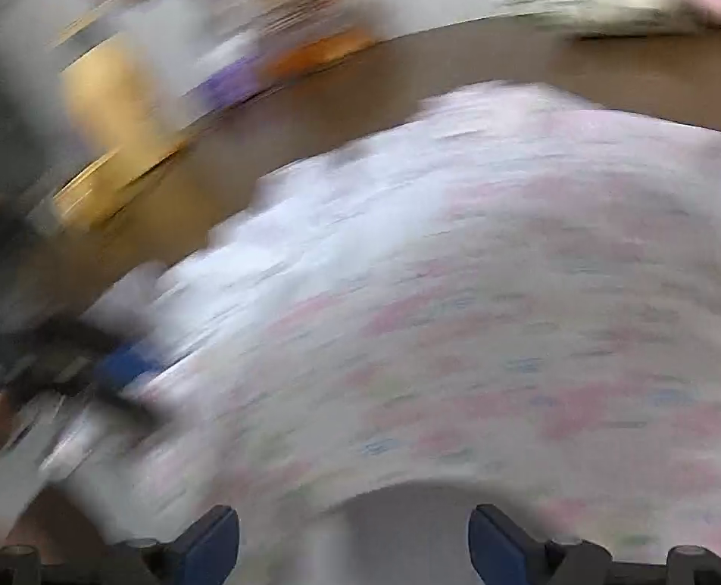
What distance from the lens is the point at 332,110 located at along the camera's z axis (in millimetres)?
680

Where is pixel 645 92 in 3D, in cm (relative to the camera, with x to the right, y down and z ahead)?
(22.1, -16.6, 38.7)

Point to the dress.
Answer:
(583,337)

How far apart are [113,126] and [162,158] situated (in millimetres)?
107

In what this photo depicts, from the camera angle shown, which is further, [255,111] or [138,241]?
[255,111]

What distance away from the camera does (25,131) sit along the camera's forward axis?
2.761 metres

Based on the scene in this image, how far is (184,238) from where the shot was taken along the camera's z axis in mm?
539

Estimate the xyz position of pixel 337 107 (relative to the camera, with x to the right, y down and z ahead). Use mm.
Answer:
(-29, -236, 687)

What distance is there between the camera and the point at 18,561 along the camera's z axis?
0.224 ft

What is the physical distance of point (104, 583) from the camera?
0.069 m

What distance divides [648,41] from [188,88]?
1.386m

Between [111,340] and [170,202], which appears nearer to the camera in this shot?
[111,340]

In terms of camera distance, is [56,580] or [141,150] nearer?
[56,580]

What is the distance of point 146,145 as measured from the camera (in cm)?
90.5

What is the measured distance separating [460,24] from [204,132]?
18.93 inches

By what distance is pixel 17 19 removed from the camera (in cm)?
199.1

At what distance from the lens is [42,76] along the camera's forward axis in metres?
2.255

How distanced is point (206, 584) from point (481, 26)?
34.36 inches
